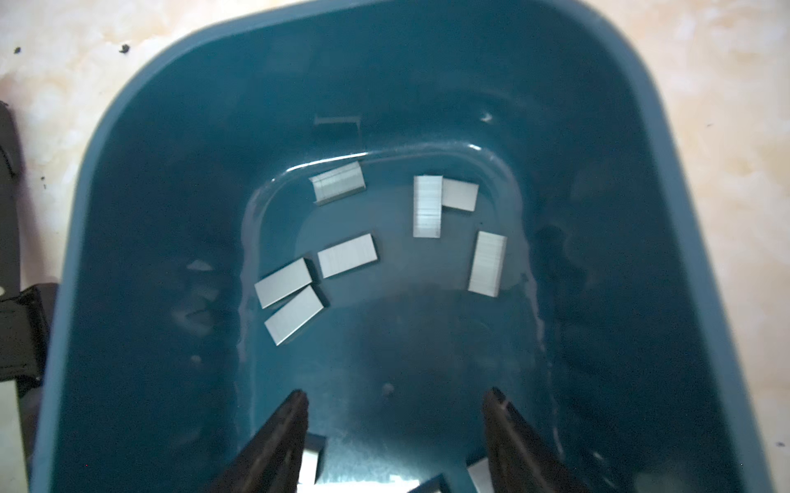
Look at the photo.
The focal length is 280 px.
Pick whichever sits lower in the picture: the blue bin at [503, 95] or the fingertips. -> the fingertips
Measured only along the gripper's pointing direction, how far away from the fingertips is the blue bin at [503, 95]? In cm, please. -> 5.6 cm
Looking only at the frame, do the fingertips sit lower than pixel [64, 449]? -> no
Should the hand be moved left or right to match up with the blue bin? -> right
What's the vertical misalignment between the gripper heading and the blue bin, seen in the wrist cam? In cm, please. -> up 8.8 cm
